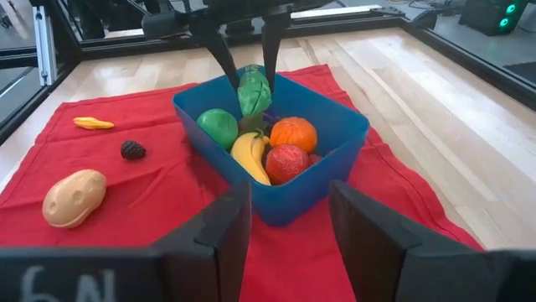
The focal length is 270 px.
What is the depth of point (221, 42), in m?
0.27
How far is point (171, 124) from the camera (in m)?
0.38
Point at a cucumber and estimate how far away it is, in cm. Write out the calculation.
Pixel: (253, 91)
Opposite edges: (237, 94), (268, 85)
Size in pixels = √((268 − 237)² + (94 − 85)²) = 32 px
Actual size ≈ 3.4 cm
Distance from the camera = focal length × actual size ÷ size in pixels = 270 × 3.4 ÷ 32 = 28.7 cm
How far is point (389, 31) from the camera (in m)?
0.61
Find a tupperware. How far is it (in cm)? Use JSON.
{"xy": [335, 151], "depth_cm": 22.4}
